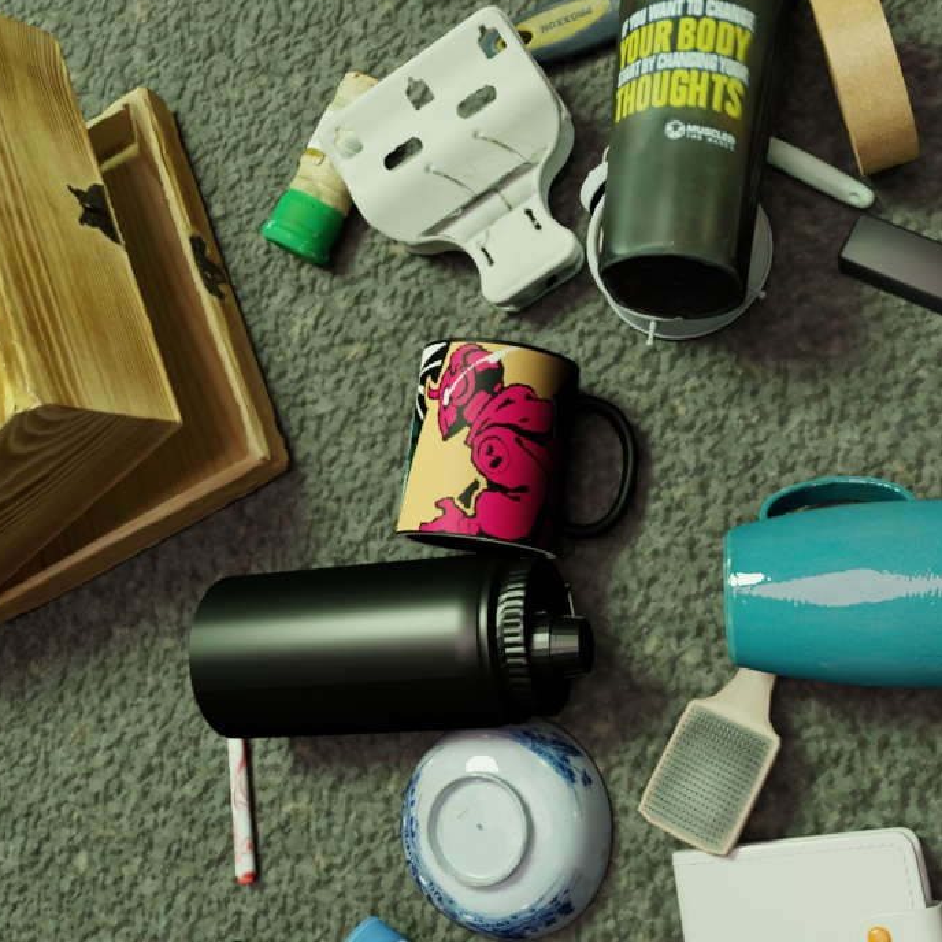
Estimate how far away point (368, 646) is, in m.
0.591
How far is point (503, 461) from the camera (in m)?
0.603
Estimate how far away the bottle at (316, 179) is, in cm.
73.7
